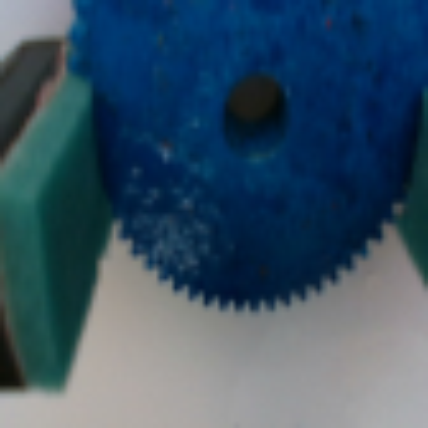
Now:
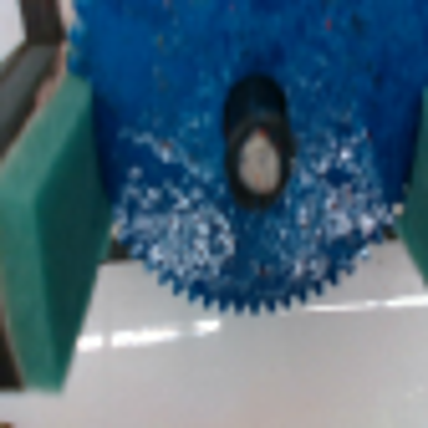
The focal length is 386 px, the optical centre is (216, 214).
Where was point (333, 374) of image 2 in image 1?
out of view
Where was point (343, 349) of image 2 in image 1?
out of view
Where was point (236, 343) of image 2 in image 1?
out of view
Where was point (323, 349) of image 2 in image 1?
out of view
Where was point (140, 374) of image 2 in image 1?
out of view
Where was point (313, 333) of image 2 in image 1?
out of view
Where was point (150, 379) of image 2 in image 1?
out of view
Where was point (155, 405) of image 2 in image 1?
out of view
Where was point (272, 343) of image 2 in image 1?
out of view
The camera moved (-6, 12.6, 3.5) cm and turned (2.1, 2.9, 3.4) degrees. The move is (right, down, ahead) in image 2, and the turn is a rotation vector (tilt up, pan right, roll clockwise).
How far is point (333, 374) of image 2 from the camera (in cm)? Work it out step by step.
In image 1: out of view, so can't triangulate
Depth by eye ≈ 28.5 cm
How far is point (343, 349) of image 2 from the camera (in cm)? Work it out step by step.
In image 1: out of view, so can't triangulate
Depth by eye ≈ 28.0 cm
